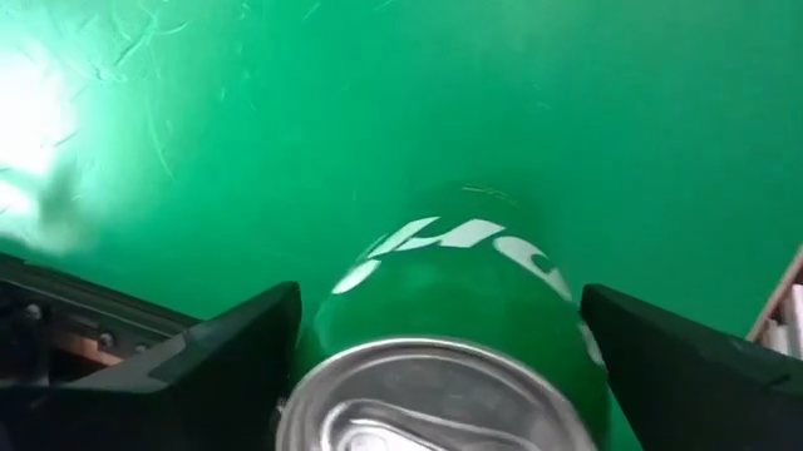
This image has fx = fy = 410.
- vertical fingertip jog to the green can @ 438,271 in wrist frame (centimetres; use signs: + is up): 2.5
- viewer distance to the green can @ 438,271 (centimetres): 6.9
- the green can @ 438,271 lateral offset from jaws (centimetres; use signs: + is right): -0.4
